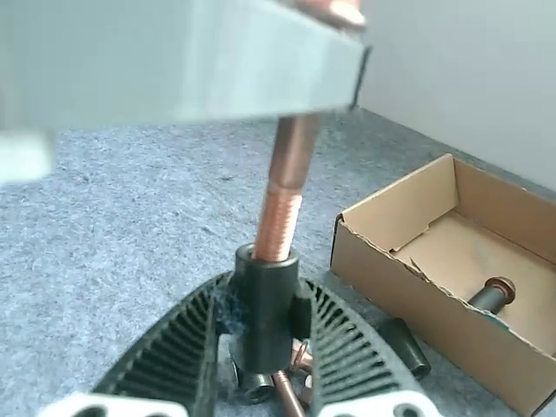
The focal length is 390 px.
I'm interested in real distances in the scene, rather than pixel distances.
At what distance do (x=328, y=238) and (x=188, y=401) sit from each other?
25.8cm

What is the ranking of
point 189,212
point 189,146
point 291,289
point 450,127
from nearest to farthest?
point 291,289
point 189,212
point 189,146
point 450,127

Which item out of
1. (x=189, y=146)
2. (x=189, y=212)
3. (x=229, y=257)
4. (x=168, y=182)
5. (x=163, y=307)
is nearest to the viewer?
(x=163, y=307)

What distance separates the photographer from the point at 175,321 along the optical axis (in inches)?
3.84

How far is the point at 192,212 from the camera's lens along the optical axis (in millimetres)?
345

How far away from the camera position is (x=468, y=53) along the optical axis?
44.1cm

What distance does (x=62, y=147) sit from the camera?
422 millimetres

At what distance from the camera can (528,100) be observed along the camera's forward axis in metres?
0.41

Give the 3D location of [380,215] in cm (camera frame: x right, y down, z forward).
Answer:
(6.9, 0.5, 29.5)

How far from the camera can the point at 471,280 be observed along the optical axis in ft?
0.98

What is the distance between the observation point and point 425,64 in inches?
19.01

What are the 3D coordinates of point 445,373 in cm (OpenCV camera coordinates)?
(9.4, 9.8, 23.6)

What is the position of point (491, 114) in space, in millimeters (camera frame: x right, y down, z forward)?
(230, -107, 445)

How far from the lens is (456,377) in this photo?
0.768ft

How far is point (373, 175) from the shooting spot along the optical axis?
41.9 cm

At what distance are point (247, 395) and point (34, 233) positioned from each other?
22.1 cm

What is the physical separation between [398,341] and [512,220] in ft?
0.56

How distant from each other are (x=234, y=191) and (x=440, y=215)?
190 mm

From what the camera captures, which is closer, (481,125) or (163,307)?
(163,307)

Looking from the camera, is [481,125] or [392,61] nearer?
[481,125]

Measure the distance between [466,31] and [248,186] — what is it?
11.67 inches

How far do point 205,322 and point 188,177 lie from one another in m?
0.31
